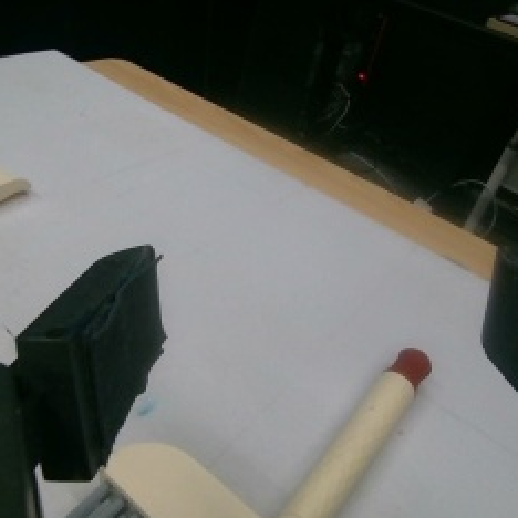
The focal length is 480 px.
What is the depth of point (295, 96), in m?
1.624
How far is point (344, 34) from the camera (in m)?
1.743
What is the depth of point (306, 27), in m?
1.482
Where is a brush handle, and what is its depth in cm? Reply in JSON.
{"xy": [306, 503], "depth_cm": 21.2}
